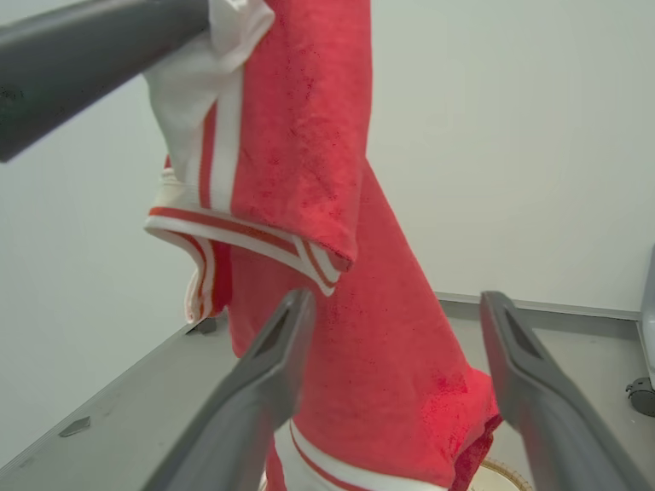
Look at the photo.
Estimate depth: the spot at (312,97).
12.4 cm
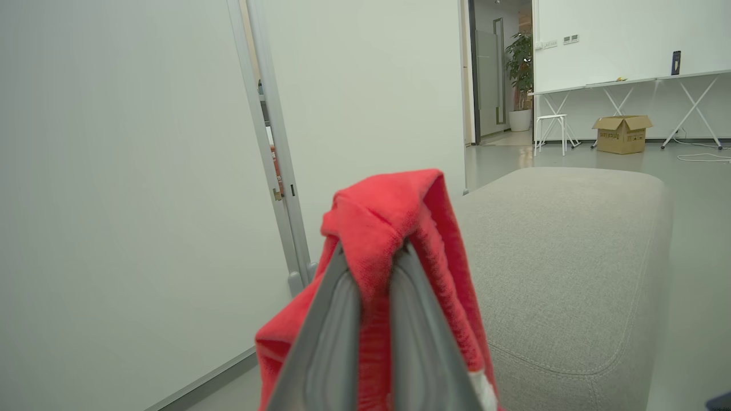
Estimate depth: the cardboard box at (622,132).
259.0 cm
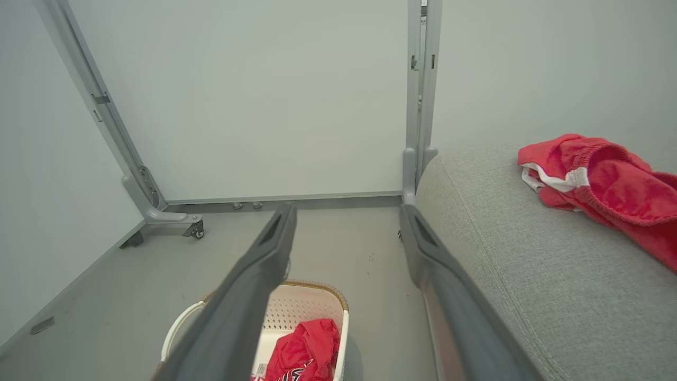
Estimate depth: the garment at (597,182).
27.4 cm
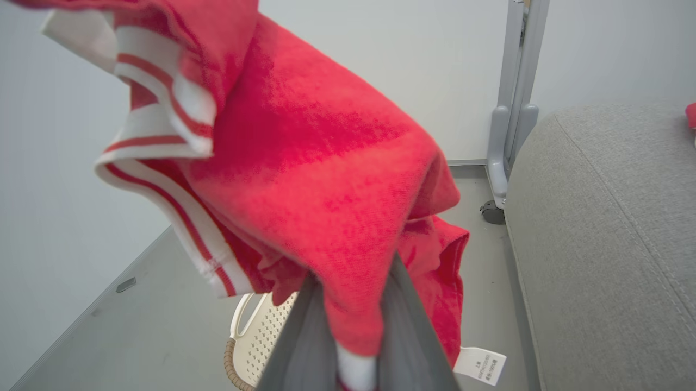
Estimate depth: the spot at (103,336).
65.2 cm
